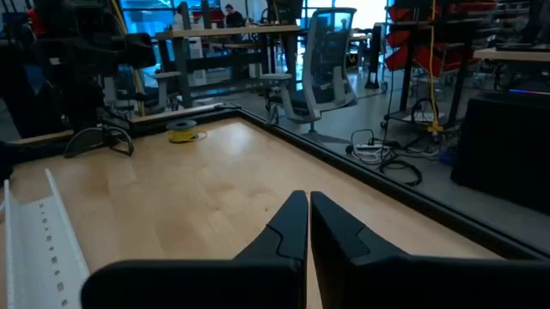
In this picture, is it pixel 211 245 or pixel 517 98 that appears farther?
pixel 517 98

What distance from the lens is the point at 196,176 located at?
504 millimetres

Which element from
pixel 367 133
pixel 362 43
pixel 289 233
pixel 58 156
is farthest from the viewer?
pixel 362 43

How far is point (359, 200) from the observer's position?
417 mm

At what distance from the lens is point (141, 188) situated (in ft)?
1.540

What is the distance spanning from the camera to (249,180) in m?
0.486

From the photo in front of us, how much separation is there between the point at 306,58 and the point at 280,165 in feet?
4.845

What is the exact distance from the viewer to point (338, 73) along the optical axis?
202.0cm

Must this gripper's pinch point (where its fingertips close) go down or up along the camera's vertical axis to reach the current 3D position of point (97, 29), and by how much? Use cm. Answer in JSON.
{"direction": "up", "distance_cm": 24.0}

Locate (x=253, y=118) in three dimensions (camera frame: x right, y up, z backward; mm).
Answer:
(-63, 96, -739)

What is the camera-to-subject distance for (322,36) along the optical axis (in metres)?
1.835

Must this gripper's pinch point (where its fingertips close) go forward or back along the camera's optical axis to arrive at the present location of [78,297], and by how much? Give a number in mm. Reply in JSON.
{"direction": "forward", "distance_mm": 165}

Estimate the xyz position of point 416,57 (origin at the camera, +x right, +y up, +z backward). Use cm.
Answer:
(149.4, 104.1, -297.8)

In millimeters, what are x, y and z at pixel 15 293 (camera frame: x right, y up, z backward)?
(-259, -138, -273)

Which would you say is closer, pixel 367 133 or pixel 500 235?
pixel 500 235

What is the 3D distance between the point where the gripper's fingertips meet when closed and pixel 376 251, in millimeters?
49

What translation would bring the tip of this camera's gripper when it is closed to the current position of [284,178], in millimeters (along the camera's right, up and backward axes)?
(2, -23, -377)

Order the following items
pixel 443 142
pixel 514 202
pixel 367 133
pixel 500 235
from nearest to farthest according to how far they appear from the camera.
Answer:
1. pixel 500 235
2. pixel 514 202
3. pixel 443 142
4. pixel 367 133

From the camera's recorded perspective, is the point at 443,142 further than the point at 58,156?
Yes

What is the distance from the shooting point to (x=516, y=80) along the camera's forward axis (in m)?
2.051

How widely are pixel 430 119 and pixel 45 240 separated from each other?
9.336 ft

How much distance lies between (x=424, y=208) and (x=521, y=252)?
107 millimetres

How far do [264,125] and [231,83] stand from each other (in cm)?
323.5

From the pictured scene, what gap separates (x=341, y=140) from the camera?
2.708 meters

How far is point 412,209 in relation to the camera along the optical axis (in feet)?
1.271

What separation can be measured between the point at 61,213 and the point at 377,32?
4.760 meters

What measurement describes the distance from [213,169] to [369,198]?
284mm
